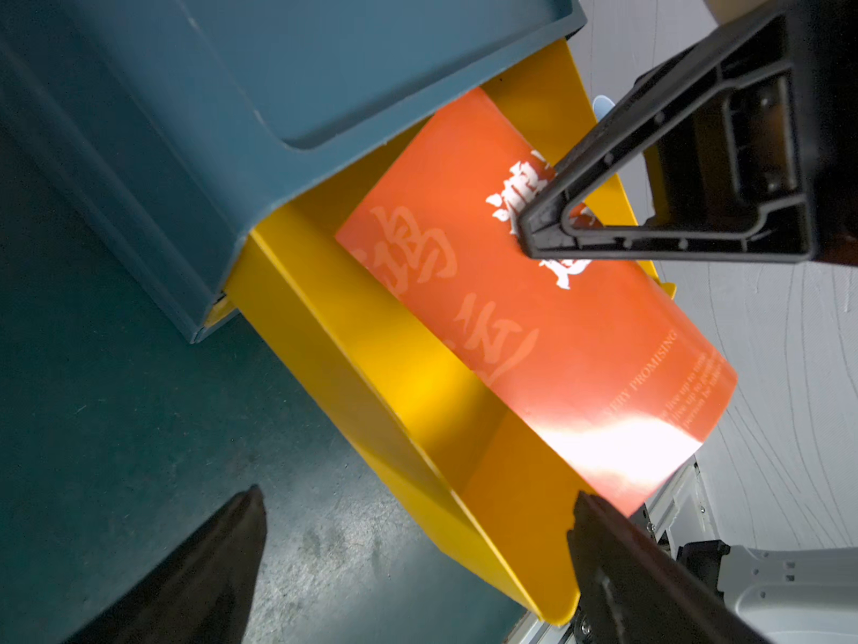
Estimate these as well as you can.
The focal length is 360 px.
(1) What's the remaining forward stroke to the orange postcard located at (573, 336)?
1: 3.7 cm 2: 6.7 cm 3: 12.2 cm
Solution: 1
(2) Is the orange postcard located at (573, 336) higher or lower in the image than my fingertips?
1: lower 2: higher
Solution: 2
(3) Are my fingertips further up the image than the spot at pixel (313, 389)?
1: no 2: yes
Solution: 1
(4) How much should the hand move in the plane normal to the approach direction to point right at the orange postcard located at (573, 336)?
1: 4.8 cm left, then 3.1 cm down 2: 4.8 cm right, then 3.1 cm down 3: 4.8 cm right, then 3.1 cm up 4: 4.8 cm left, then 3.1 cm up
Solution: 3
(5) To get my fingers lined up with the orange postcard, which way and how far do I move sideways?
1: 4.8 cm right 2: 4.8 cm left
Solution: 1
